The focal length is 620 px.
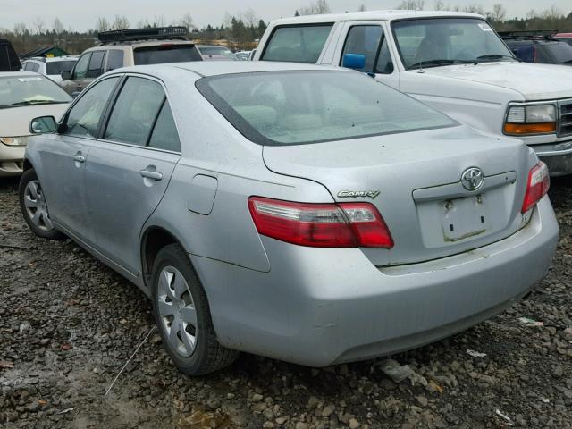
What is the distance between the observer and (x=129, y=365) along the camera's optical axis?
132 inches

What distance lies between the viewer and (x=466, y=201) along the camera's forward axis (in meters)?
2.72

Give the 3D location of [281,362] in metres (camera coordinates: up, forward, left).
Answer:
(-0.79, 3.28, 0.02)

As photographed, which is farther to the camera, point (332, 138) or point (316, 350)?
point (332, 138)

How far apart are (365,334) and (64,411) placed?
1.52 meters

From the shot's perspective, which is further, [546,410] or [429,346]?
[429,346]

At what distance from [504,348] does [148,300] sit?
2299 mm

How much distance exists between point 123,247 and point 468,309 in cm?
203

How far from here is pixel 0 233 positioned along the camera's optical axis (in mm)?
5895

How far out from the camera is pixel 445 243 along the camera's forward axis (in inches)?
105

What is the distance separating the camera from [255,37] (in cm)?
5612

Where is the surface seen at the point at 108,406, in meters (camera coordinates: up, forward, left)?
(-0.93, 2.99, 0.86)

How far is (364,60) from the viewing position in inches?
254

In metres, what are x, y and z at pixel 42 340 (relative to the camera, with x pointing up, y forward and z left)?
(-0.74, 3.62, 1.43)

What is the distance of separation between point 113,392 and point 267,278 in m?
1.16

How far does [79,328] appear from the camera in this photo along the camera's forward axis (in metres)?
3.81

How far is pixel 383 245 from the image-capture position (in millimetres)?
2508

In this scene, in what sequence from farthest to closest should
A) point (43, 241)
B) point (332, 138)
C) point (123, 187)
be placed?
point (43, 241) → point (123, 187) → point (332, 138)

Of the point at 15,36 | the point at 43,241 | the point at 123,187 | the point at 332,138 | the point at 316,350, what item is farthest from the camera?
the point at 15,36

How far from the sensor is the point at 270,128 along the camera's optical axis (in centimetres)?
301

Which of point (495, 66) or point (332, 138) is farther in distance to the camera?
point (495, 66)

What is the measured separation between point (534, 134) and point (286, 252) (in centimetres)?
364

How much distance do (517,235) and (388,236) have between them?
2.71 feet
